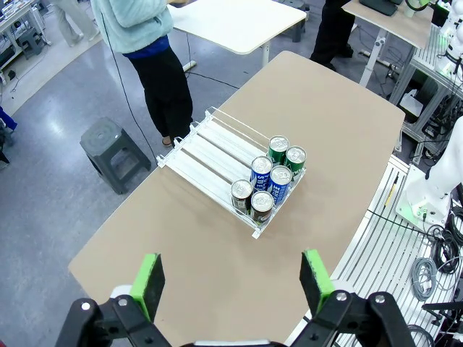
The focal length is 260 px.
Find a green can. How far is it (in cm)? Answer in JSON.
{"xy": [296, 155], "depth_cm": 62.3}
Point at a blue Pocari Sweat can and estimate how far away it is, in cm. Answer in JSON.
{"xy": [261, 166], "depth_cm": 61.6}
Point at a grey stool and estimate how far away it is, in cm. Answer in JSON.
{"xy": [105, 139], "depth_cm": 146.6}
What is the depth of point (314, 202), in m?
0.72
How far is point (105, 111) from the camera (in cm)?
215.7
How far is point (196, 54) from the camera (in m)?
2.47
